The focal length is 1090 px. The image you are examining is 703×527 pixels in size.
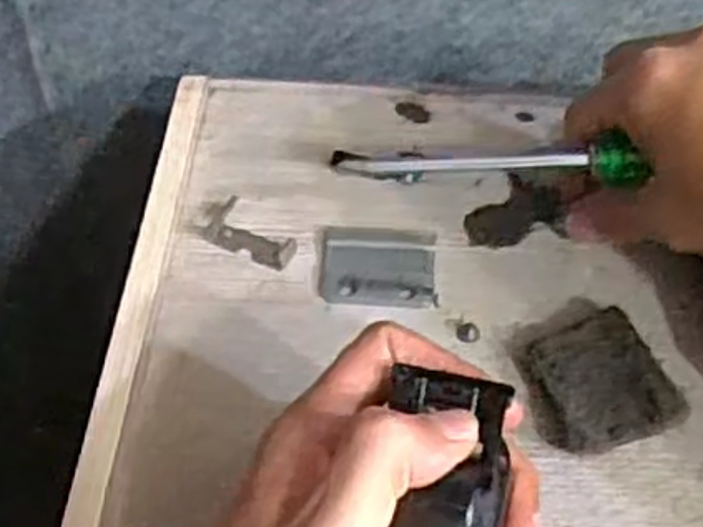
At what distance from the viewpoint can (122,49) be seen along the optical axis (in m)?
0.569

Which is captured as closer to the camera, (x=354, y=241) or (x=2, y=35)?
(x=354, y=241)

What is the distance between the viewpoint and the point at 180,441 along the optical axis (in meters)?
0.404

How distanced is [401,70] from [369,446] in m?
0.310

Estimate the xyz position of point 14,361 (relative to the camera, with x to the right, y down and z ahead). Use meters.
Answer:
(-0.192, 0.056, 0.624)

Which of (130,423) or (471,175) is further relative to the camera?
(471,175)

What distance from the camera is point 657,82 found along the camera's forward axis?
36.9cm

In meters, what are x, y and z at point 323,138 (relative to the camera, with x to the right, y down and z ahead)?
(-0.013, -0.057, 0.501)

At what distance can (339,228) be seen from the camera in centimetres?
46.3

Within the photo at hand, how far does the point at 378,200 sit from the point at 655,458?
0.527ft

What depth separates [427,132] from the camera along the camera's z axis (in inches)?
19.60

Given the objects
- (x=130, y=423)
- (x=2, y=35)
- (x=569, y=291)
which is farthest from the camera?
(x=2, y=35)

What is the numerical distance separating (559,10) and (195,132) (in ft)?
0.616

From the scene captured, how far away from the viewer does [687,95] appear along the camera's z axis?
0.359 metres

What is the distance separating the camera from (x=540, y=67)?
0.550 metres

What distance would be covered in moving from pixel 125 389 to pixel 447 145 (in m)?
0.186

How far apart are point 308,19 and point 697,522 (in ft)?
1.012

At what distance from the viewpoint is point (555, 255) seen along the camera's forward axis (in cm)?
45.7

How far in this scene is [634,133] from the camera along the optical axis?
38.6 centimetres

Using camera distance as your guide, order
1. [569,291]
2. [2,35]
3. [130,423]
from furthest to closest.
[2,35], [569,291], [130,423]

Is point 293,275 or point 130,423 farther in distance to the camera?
point 293,275

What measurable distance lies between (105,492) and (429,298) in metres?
0.148

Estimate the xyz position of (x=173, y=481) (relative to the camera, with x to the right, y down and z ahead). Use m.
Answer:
(-0.064, 0.079, 0.393)
